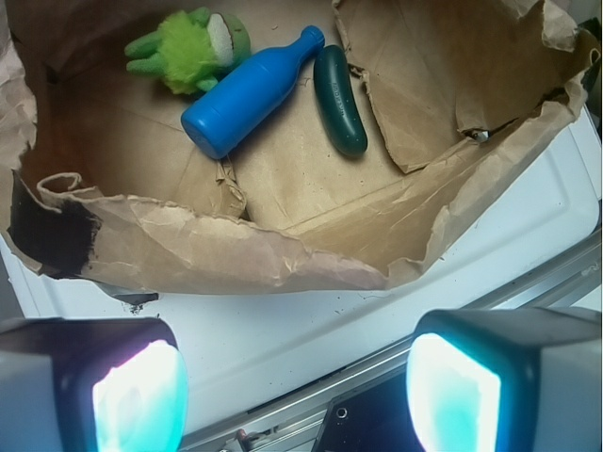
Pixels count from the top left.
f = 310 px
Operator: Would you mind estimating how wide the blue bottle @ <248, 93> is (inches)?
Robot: 1.3 in
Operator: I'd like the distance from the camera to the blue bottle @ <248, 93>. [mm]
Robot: 176 mm
